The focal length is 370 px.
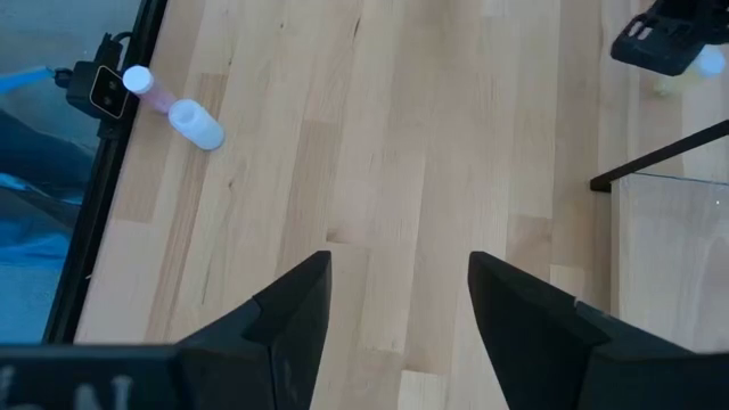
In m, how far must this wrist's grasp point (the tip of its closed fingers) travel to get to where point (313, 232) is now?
0.288

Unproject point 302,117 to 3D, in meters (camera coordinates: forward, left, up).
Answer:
(0.415, 0.067, 0.097)

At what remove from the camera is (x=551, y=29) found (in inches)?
17.26

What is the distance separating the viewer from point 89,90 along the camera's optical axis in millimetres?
361

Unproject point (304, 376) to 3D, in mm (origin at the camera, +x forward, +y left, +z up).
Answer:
(79, 12, -37)

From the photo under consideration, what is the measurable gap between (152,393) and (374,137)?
38.8 cm

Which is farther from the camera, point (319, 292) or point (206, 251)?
point (206, 251)

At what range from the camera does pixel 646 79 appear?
42.7 cm

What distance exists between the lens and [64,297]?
0.377 m

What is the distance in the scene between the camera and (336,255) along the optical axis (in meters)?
0.387

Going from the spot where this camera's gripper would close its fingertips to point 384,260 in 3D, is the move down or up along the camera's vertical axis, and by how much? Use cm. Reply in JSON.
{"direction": "down", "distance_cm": 3.9}

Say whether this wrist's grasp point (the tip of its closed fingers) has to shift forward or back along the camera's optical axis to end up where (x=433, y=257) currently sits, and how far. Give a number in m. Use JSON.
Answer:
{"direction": "forward", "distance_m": 0.277}

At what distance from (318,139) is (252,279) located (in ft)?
0.540

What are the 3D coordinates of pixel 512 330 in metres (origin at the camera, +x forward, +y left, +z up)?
(0.081, -0.033, -0.028)

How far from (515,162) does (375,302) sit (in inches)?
8.44

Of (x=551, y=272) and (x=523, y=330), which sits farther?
(x=551, y=272)

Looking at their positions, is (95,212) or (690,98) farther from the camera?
(690,98)

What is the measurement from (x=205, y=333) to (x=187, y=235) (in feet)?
1.196

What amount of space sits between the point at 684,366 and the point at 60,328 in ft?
1.589

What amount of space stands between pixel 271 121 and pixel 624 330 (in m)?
0.397

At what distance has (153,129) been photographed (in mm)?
413

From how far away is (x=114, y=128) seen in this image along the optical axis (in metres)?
0.403

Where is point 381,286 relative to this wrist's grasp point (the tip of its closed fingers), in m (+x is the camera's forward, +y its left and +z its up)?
(0.272, -0.008, -0.065)

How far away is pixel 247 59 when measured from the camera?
0.428m

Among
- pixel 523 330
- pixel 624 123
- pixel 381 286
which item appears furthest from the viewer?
pixel 624 123

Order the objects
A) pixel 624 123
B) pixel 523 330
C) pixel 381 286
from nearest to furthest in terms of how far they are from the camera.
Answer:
1. pixel 523 330
2. pixel 381 286
3. pixel 624 123

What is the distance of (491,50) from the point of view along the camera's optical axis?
1.418ft
